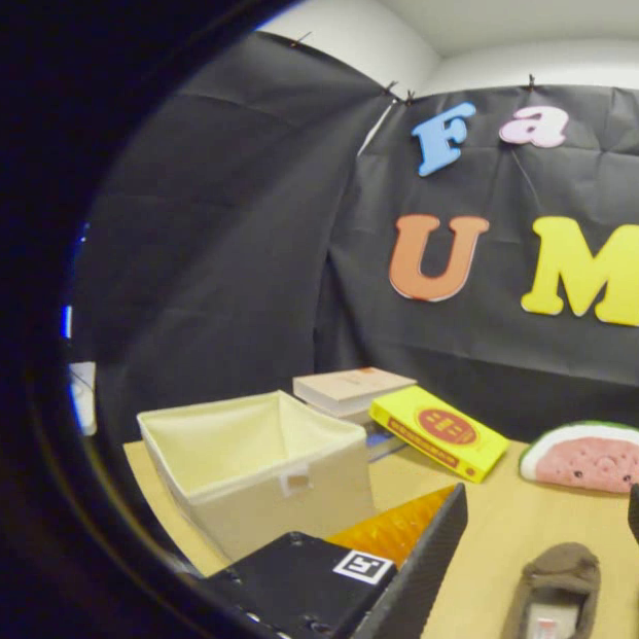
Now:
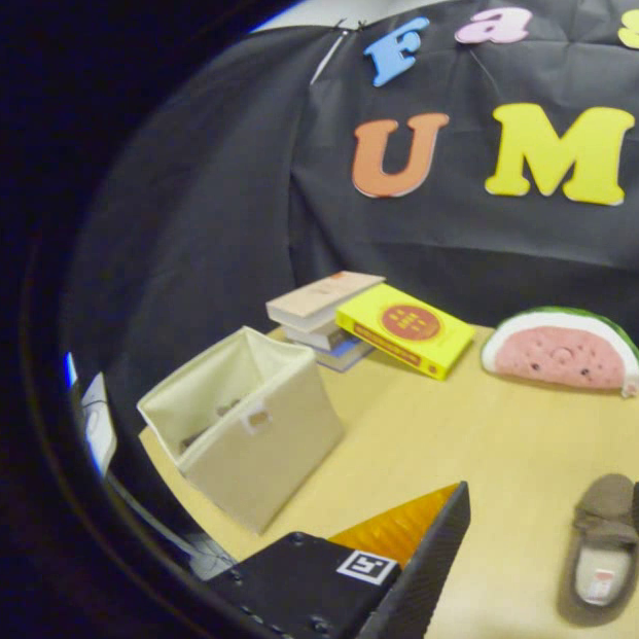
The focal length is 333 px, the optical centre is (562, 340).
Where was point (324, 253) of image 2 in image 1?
[350, 348]
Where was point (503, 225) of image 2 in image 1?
[536, 344]
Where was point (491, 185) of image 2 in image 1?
[527, 302]
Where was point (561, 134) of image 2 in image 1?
[594, 252]
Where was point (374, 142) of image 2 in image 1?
[414, 238]
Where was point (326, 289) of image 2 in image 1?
[357, 380]
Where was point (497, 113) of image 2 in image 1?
[536, 226]
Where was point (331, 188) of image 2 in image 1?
[367, 278]
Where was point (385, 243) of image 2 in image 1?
[416, 348]
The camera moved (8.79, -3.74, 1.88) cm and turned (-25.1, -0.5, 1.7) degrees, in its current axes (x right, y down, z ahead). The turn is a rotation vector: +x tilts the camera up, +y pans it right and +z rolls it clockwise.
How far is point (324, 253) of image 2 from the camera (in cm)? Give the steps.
Same point in image 1: (350, 348)
Lens distortion: too large to triangulate
Depth by eye ≈ 90.1 cm
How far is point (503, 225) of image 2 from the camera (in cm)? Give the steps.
Same point in image 1: (536, 344)
Lens distortion: too large to triangulate
Depth by eye ≈ 80.8 cm
